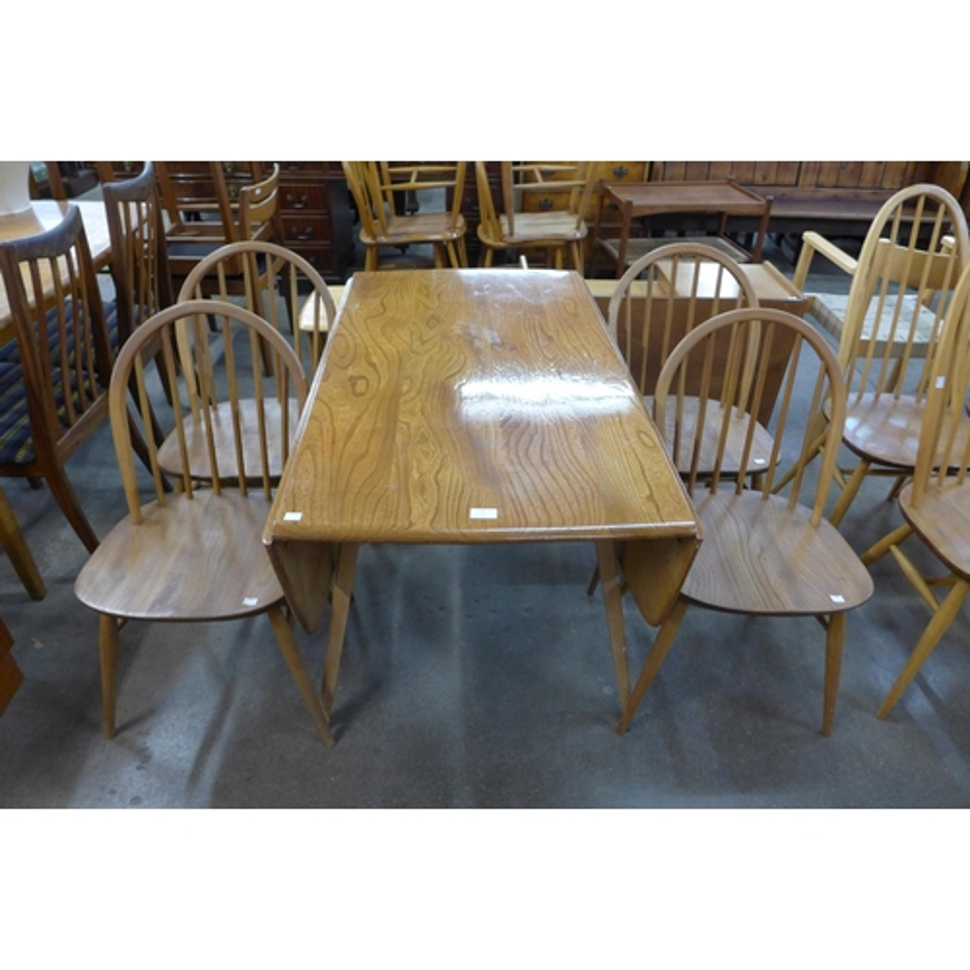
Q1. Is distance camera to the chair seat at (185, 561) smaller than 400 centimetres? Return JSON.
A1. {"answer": true}

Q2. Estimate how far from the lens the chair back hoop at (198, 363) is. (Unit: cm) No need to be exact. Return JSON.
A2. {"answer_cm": 217}

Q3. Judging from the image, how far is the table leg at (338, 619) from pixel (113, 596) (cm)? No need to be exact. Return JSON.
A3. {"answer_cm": 49}

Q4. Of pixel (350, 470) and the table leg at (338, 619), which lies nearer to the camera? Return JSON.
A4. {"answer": "pixel (350, 470)"}

